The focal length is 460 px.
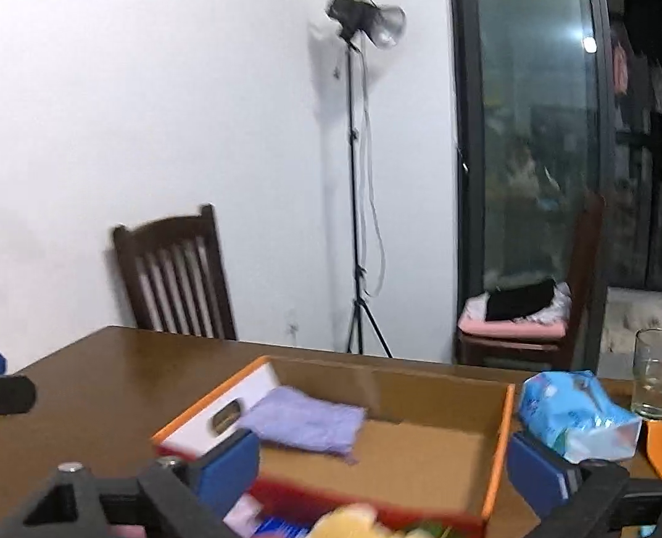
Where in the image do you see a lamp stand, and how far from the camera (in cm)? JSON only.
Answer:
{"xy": [353, 192], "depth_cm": 184.2}

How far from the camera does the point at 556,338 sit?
1.44 metres

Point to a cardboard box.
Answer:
(498, 440)

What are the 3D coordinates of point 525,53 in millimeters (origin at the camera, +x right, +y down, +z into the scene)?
(803, -964, 1709)

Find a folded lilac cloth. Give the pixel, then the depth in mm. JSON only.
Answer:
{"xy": [306, 422], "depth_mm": 510}

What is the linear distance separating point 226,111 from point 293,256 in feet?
2.25

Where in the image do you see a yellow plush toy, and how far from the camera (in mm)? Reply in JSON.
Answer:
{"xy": [365, 535], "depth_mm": 281}

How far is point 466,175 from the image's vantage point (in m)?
1.88

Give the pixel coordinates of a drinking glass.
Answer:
(661, 375)

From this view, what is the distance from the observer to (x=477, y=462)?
0.44 metres

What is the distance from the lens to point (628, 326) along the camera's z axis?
2.44 meters

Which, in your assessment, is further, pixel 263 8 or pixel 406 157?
pixel 406 157

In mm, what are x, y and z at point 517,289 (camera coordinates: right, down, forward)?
(720, 69, 1675)

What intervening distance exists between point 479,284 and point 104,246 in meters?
1.55

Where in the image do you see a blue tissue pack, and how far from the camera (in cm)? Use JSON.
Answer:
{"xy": [575, 415], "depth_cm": 41.9}

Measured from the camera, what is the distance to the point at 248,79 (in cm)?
151.9

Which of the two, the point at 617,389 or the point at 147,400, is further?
the point at 147,400

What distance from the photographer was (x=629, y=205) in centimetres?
288.1

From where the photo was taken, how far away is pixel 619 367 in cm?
202.6

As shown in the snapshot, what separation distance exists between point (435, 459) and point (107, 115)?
1.04 m

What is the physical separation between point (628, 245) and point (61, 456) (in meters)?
3.59

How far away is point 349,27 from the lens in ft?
5.33

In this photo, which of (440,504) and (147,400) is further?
(147,400)
